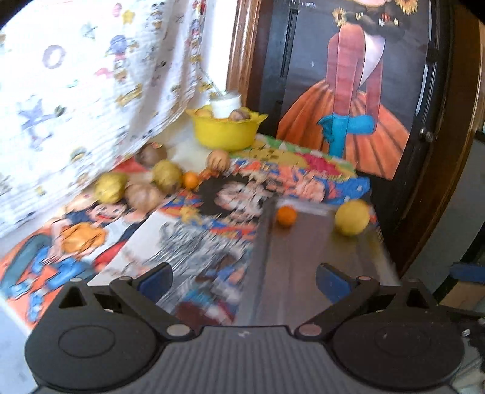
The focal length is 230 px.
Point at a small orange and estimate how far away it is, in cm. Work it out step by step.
Position in the image: (287, 215)
Edges: (284, 227), (288, 206)
Apparent size = √((288 − 284)² + (227 − 206)²) = 21 px
Real size ≈ 3.3 cm
Depth = focal length × real size ÷ apparent size = 230 × 3.3 ÷ 21 = 36.1 cm
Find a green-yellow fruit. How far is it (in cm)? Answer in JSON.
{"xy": [352, 216], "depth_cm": 32.2}
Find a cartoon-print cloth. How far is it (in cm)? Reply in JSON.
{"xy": [95, 75], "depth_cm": 22.4}
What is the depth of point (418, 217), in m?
0.791
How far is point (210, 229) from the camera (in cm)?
31.6
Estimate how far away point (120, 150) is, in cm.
35.4
